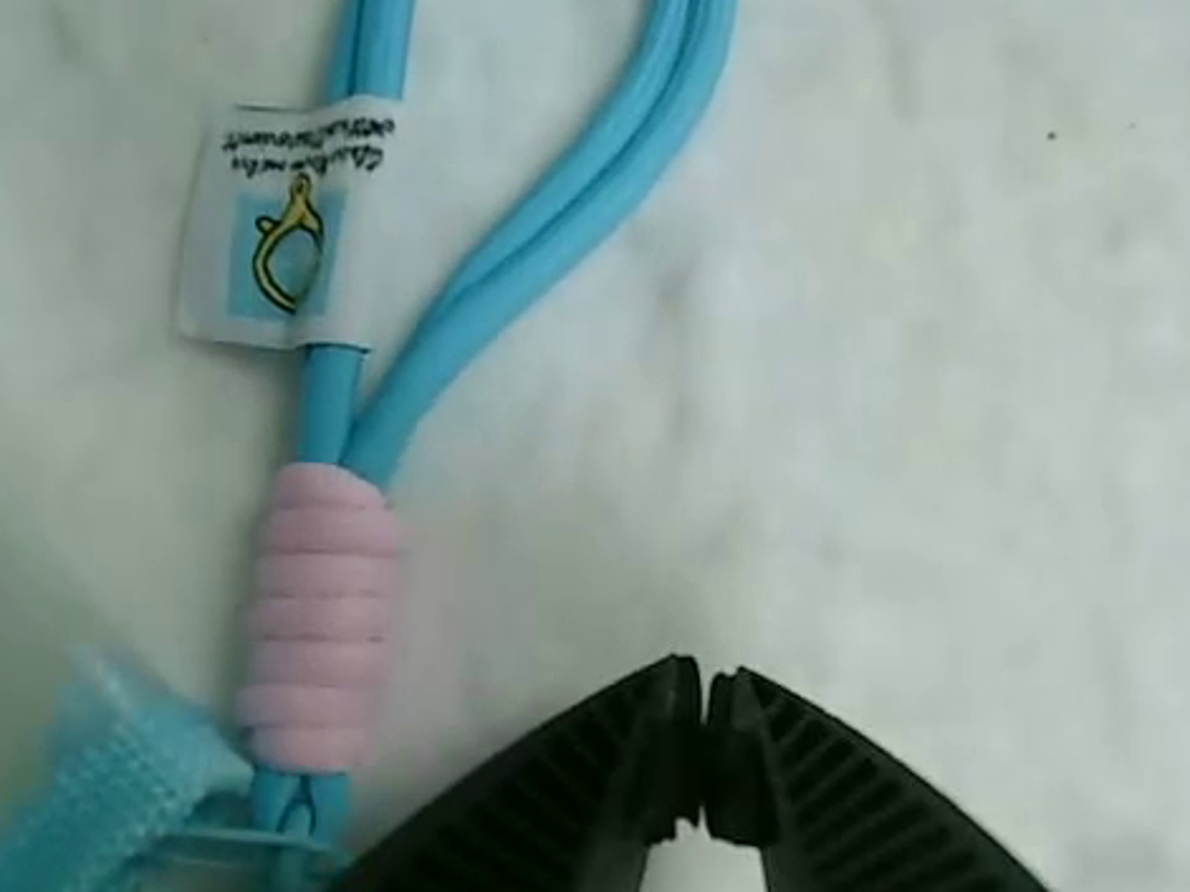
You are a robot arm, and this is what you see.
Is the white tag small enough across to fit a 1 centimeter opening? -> no
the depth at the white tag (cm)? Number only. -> 16.2
